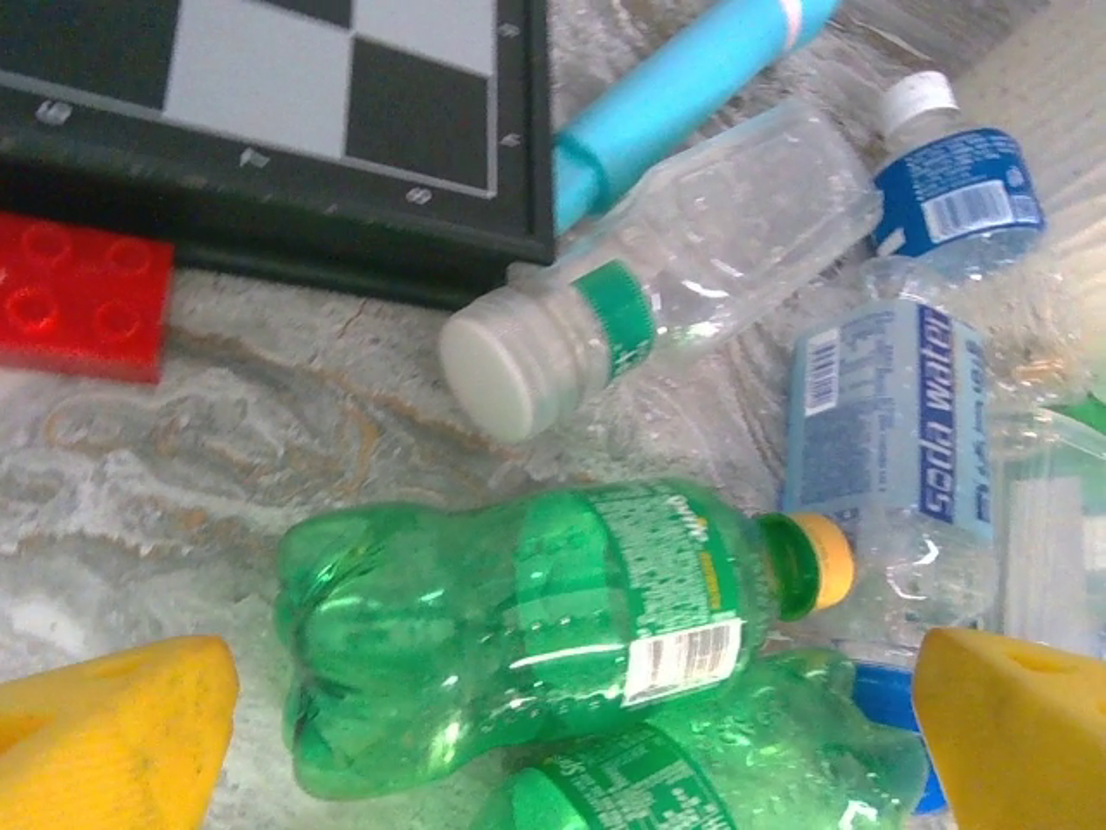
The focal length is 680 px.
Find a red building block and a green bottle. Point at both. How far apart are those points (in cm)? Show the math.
Red building block: pixel (82, 289), depth ≈ 15.4 cm
Green bottle: pixel (451, 638), depth ≈ 13.8 cm
Gap across the image ≈ 11.5 cm
Depth gap = 15.4 - 13.8 = 1.6 cm
Distance = sqrt(gap across the image^2 + depth gap^2) = sqrt(11.5^2 + 1.6^2) = 11.6 cm
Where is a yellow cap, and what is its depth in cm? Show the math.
Location: (832, 545)
Opposite edges: (814, 514), (839, 602)
Size in pixels = sqrt((839 - 814)^2 + (602 - 514)^2) = 91 px
Actual size ≈ 2.7 cm
Depth = focal length * actual size / size in pixels = 680 * 2.7 / 91 = 20.2 cm
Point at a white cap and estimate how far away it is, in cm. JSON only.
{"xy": [920, 94], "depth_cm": 30.3}
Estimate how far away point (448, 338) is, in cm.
18.2
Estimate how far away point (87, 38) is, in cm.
15.0
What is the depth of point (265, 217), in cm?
16.4
